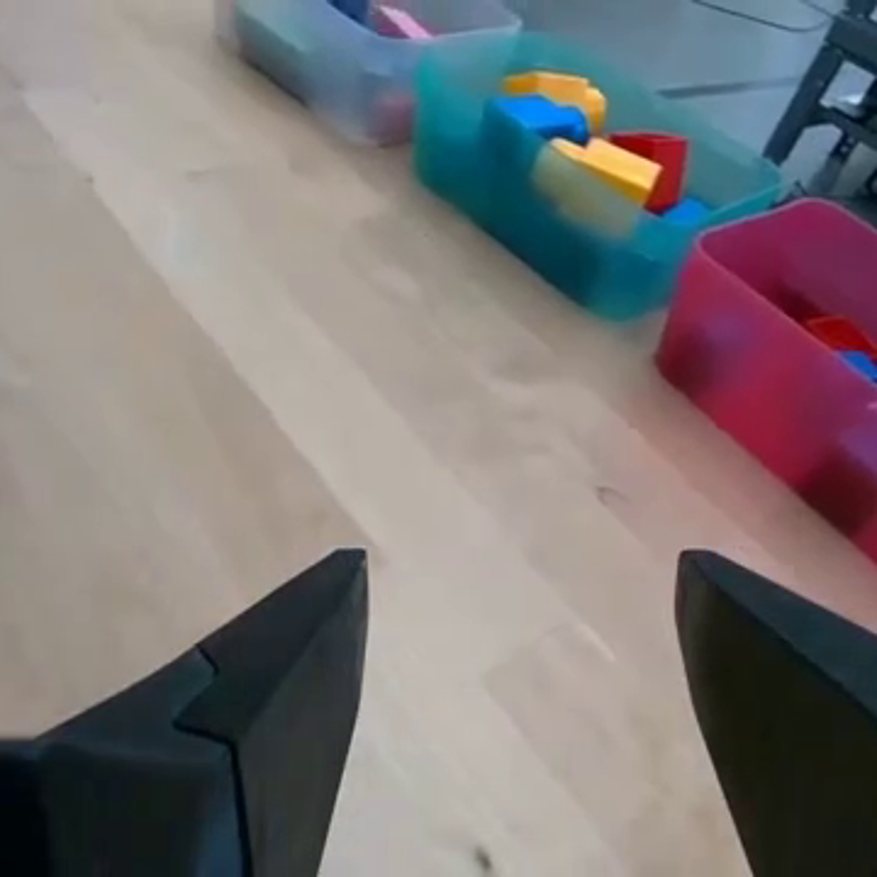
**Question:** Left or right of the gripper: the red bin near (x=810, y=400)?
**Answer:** right

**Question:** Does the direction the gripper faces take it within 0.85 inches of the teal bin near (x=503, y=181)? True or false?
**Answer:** False

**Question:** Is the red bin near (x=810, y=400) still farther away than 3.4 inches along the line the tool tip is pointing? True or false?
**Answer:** True

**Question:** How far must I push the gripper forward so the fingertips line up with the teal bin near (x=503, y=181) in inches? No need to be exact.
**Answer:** 13

